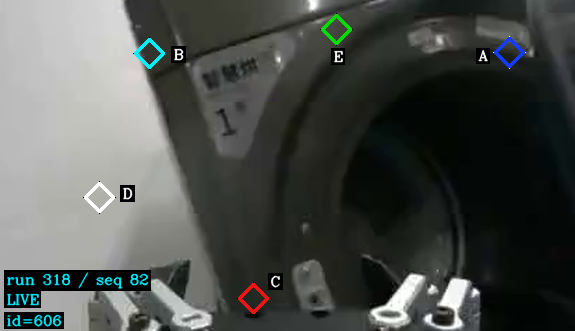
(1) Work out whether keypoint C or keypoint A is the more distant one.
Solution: keypoint A
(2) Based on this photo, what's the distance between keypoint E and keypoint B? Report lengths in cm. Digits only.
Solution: 22.9
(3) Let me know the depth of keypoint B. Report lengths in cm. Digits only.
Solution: 54.9
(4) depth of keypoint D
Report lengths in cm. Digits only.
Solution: 115.9
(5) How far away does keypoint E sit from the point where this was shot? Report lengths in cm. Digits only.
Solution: 56.2
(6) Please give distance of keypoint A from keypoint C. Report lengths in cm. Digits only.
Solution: 46.4
